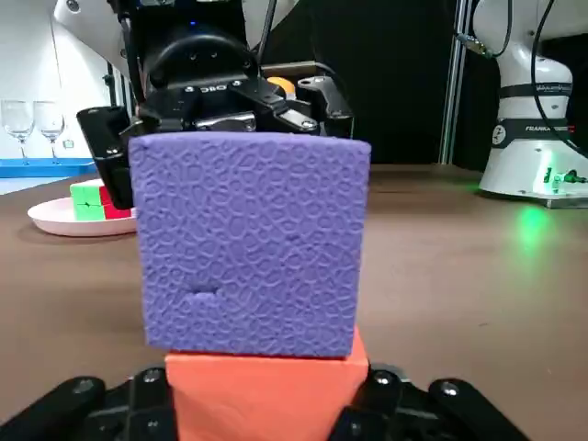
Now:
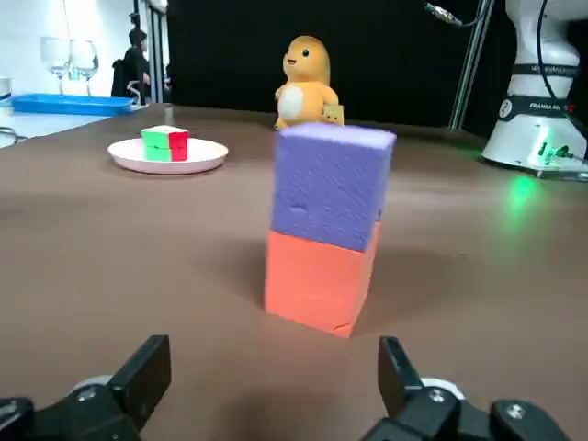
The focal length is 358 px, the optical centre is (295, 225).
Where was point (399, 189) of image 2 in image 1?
[386, 235]
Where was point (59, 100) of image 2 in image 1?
[21, 164]
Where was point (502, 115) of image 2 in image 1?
[495, 142]
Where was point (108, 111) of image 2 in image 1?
[70, 171]
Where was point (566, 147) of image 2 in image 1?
[574, 171]
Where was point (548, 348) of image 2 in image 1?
out of view
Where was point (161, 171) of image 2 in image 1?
[90, 232]
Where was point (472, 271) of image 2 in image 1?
[501, 355]
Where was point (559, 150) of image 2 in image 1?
[566, 175]
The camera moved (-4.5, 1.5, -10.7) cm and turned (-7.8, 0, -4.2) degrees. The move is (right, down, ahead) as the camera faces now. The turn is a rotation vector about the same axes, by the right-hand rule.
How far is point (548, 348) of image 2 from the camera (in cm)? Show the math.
Match in image 1: out of view, so can't triangulate
Estimated depth: about 23.6 cm
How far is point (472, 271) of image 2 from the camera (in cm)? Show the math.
Match in image 1: (501, 355)
Lens distortion: small
With the camera's turn undone = (501, 355) rotated by (7.8, 0, 4.2) degrees = (485, 316)
Disparity in y = 316 - 271 = 45 px
Pixels from centre = 316 - 225 = 91 px
Depth = (focal length * move down - pixels from centre * move ahead) / disparity = (358 * 1.5 - 91 * (-10.7)) / 45 = (537 - (-973.7)) / 45 = 1510.7 / 45 = 33.6 cm
